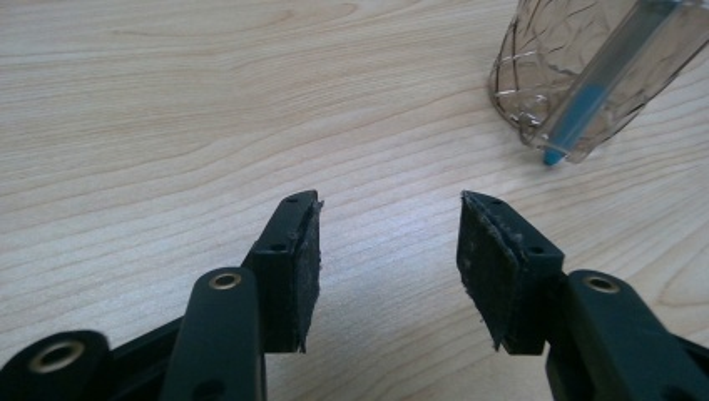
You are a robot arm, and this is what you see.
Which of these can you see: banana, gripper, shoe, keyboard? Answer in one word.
Gripper
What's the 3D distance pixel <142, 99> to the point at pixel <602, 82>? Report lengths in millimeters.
186
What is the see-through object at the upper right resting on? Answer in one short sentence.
It is resting on a surface with a pale wood grain.
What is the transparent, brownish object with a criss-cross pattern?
A clear cup
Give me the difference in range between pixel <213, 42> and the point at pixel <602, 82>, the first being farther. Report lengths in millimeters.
80
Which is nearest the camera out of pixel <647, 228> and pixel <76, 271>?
pixel <76, 271>
